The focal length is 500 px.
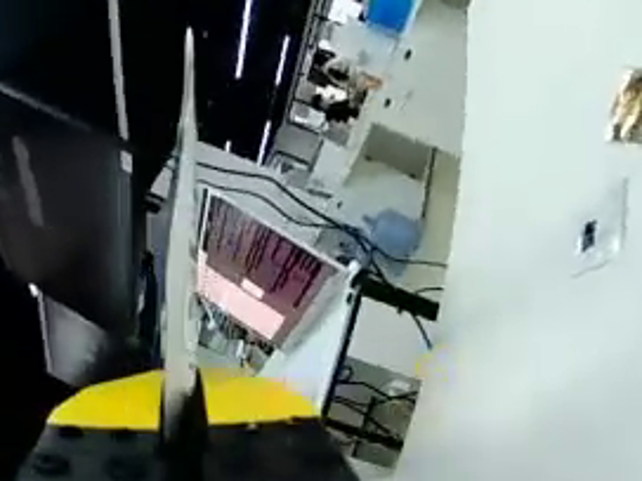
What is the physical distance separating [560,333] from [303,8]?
593.0 centimetres

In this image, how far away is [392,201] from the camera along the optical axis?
390.0 centimetres

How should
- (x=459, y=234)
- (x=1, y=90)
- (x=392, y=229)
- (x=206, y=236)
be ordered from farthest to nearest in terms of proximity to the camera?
(x=392, y=229), (x=206, y=236), (x=459, y=234), (x=1, y=90)

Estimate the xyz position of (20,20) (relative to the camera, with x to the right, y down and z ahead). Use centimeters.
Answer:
(-163.4, -120.8, 217.1)

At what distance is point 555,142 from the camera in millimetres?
477

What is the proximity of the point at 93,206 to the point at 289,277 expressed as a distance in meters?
0.30

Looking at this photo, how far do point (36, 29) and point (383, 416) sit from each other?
2868 mm

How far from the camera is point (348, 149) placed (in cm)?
384.8

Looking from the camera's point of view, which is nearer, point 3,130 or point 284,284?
point 3,130

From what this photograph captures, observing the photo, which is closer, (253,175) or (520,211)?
(520,211)

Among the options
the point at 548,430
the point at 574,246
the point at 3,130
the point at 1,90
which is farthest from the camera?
the point at 3,130

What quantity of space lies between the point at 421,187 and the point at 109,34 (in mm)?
2675

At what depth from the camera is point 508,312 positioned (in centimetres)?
46.9

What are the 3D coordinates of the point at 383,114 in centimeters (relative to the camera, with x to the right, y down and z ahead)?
(41.3, -77.4, 306.1)

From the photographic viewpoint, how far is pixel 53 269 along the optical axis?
2.848 ft

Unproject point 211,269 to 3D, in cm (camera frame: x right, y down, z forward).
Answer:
(-18.9, 5.3, 85.3)

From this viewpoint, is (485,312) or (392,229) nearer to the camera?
(485,312)

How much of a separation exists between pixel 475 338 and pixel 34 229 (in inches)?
28.27

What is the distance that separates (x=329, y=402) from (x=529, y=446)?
0.29 m

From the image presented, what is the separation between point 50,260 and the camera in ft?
2.74

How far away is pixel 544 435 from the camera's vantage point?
1.049ft

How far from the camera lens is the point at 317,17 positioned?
217.96 inches

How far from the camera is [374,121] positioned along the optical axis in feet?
10.25
